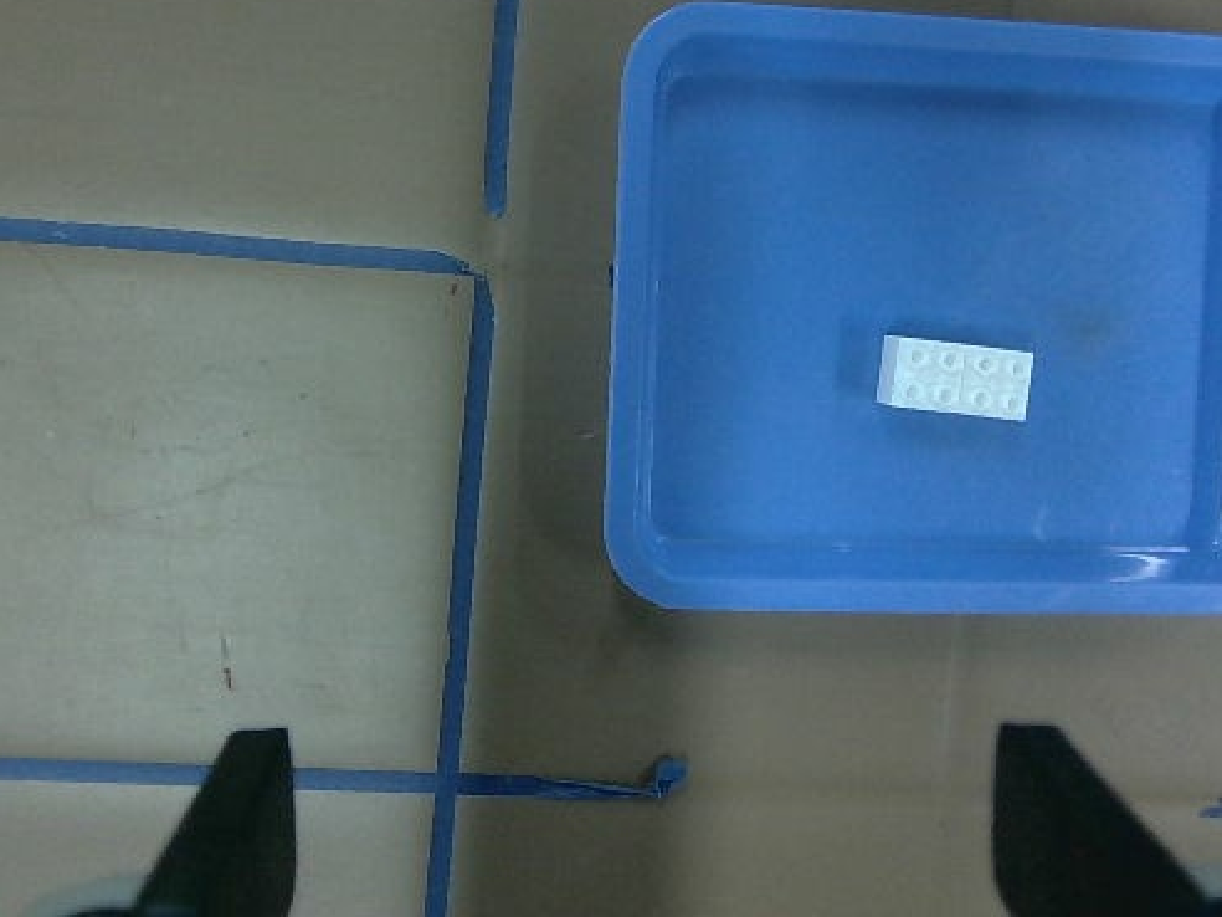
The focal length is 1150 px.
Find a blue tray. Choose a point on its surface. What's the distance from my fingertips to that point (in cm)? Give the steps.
Where the fingertips would meet: pixel (649, 738), depth ≈ 16.0 cm
Blue tray: pixel (1104, 202), depth ≈ 55.2 cm
Forward = object depth - fingertip depth = 55.2 - 16.0 = 39.2 cm
Right of the fingertips ≈ 24.8 cm
Down from the fingertips ≈ -11.6 cm
Total distance = √(forward² + right² + down²) = √(39.2² + 24.8² + (-11.6)²) = 47.8 cm
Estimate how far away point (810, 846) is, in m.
0.55
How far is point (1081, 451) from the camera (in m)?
0.56
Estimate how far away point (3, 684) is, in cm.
51.2
